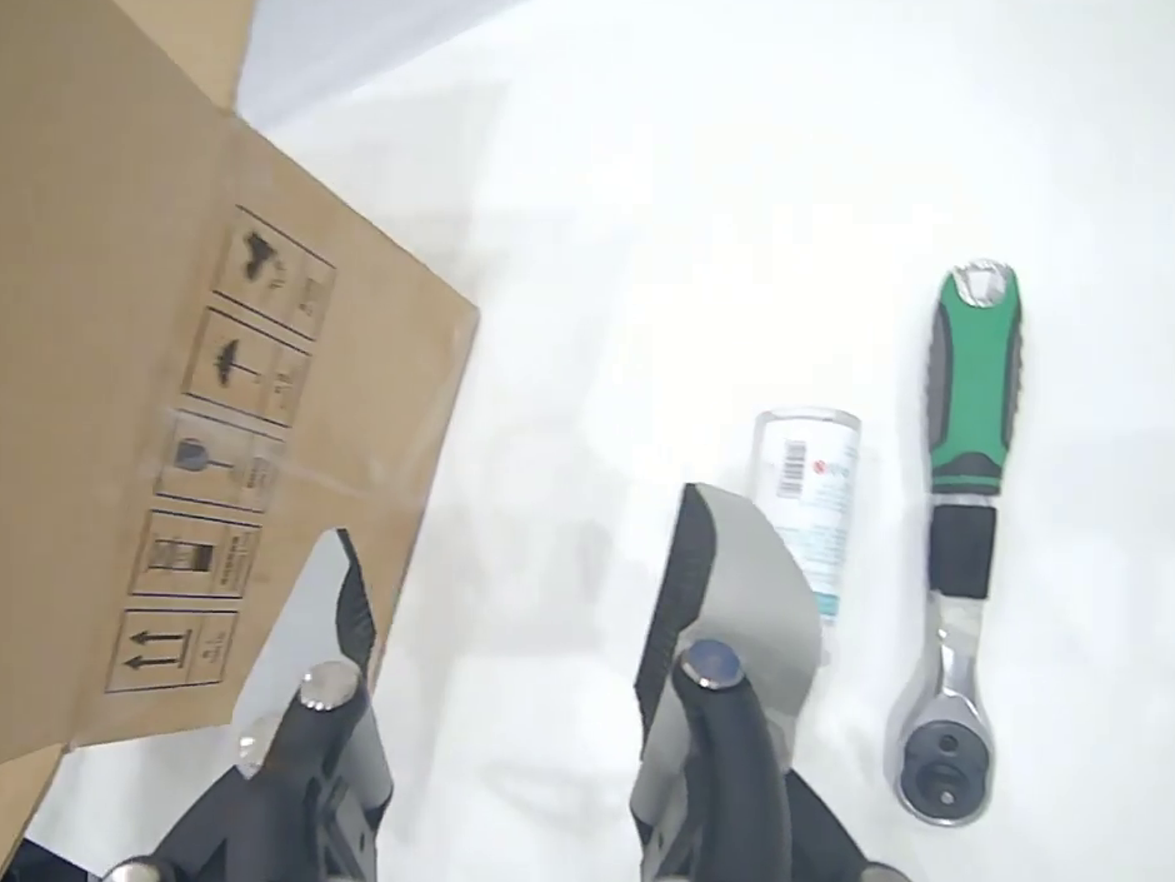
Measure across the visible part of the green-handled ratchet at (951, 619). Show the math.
True size ≈ 19.5 cm
Edges: (935, 823), (982, 260)
Size in pixels = √((982 - 935)² + (823 - 260)²) = 565 px
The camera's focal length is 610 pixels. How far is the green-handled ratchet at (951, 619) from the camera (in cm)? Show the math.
Distance from the camera = focal length · true size / size in pixels = 610 · 19.5 / 565 = 21.1 cm
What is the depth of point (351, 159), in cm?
41.3
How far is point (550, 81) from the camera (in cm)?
34.0
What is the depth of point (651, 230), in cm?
29.9
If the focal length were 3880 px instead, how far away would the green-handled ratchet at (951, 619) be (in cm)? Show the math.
Distance from the camera = focal length · true size / size in pixels = 3880 · 19.5 / 565 = 133.9 cm
